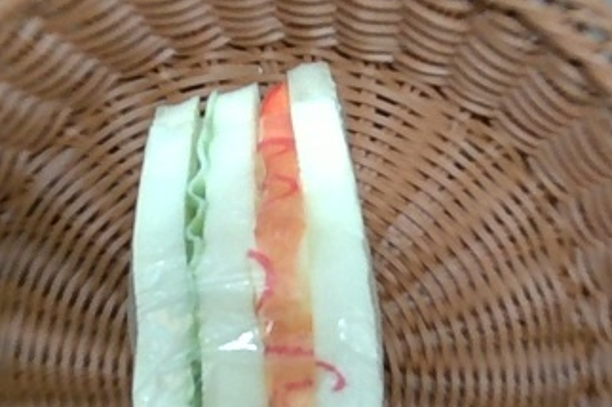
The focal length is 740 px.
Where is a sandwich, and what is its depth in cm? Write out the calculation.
Pixel: (261, 377)
Endpoints: (131, 396), (382, 387)
Apparent span = √((382 − 131)² + (396 − 387)²) = 251 px
True span ≈ 5.0 cm
Distance = focal length × true span ÷ apparent span = 740 × 5.0 ÷ 251 = 14.7 cm
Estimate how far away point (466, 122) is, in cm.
24.5
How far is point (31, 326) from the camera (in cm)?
25.6
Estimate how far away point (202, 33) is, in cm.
23.3
